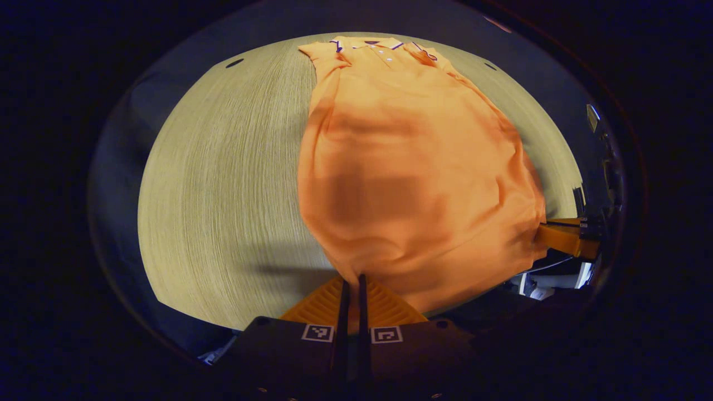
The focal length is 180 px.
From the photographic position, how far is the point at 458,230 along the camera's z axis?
137mm

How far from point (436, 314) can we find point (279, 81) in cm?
39.3

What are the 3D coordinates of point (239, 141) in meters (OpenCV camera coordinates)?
(-0.131, -0.079, 0.158)

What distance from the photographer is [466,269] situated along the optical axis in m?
0.135

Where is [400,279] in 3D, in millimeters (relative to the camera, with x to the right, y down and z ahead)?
(36, 71, 132)

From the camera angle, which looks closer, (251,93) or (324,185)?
(324,185)

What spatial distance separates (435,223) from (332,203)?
0.087 metres

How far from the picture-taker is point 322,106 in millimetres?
162

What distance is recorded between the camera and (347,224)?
0.137 metres

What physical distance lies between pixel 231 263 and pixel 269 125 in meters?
0.168

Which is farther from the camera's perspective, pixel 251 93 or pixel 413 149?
pixel 251 93

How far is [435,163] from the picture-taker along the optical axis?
151 millimetres

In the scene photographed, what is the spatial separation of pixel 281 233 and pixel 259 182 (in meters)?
0.059

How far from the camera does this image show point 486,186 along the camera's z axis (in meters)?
0.149

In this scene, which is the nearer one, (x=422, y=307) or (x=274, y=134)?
(x=422, y=307)

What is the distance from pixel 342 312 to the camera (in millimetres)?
86

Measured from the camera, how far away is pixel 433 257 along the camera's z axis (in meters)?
0.134

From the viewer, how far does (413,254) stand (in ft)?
0.436

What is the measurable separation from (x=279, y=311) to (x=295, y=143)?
0.183 metres

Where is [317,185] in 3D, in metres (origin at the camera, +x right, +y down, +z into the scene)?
(-0.032, -0.017, 0.143)

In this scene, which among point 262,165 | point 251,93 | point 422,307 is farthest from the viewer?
point 251,93

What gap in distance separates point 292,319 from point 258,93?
0.971 ft

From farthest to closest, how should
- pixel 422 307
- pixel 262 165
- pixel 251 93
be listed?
1. pixel 251 93
2. pixel 262 165
3. pixel 422 307
